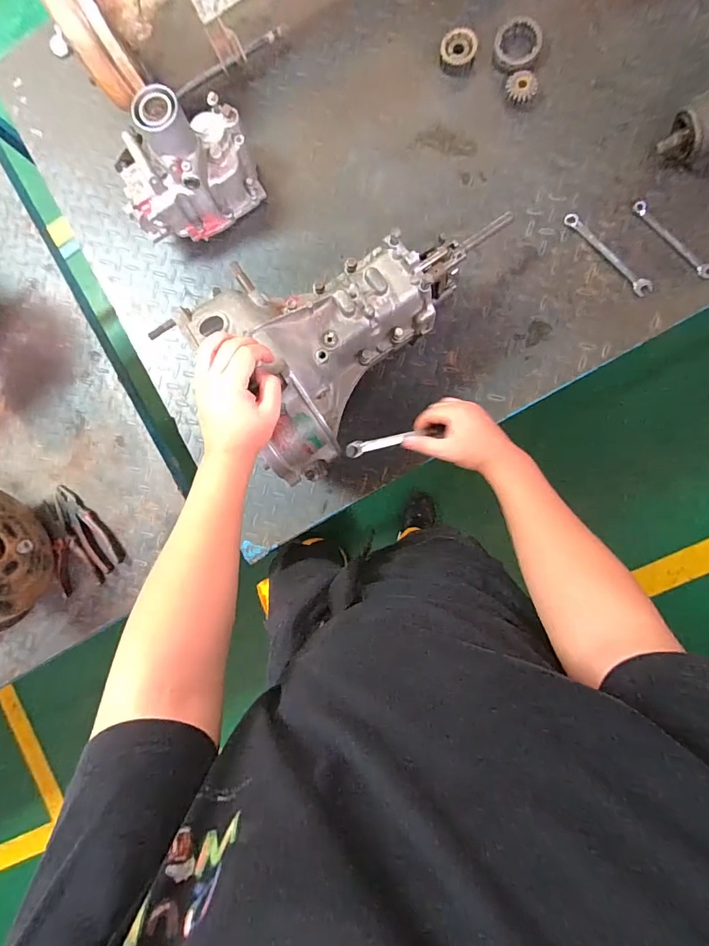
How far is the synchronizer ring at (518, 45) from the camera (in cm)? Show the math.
Edges: (518, 16), (517, 71)
Physical size parallel to the image plane ≈ 9.0 cm
Size in pixels = √((518 − 517)² + (71 − 16)²) = 55 px
Focal length ≈ 430 px
Depth = focal length × physical size / size in pixels = 430 × 9.0 / 55 = 70.4 cm
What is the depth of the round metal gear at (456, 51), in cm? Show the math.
Edges: (458, 27), (458, 75)
Physical size parallel to the image plane ≈ 7.9 cm
Size in pixels = 75 − 27 = 48 px
Depth = focal length × physical size / size in pixels = 430 × 7.9 / 48 = 70.8 cm
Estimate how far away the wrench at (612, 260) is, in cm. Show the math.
Edges: (566, 214), (647, 293)
Physical size parallel to the image plane ≈ 18.0 cm
Size in pixels = √((647 − 566)² + (293 − 214)²) = 113 px
Depth = focal length × physical size / size in pixels = 430 × 18.0 / 113 = 68.5 cm
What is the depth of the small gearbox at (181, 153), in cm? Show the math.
Edges: (156, 83), (156, 241)
Physical size parallel to the image plane ≈ 25.5 cm
Size in pixels = 241 − 83 = 158 px
Depth = focal length × physical size / size in pixels = 430 × 25.5 / 158 = 69.4 cm
